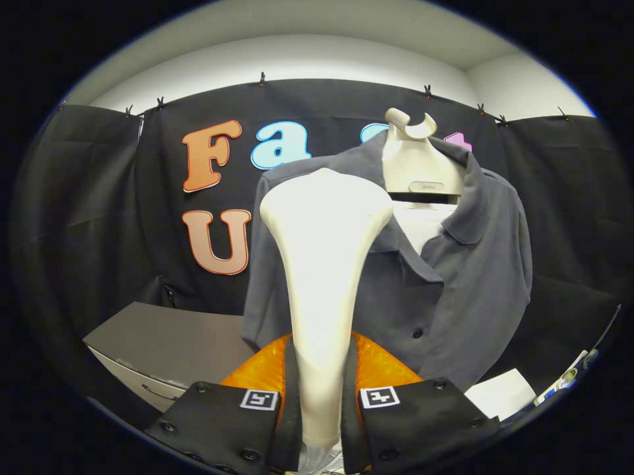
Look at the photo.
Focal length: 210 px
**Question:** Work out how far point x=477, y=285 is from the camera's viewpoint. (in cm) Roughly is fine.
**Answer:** 21 cm

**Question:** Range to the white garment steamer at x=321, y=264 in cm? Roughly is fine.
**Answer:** 11 cm

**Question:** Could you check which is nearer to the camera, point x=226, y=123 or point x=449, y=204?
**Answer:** Point x=449, y=204

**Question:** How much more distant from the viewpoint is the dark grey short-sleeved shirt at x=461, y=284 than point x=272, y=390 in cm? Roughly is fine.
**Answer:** 14 cm

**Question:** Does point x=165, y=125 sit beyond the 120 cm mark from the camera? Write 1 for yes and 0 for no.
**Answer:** 0

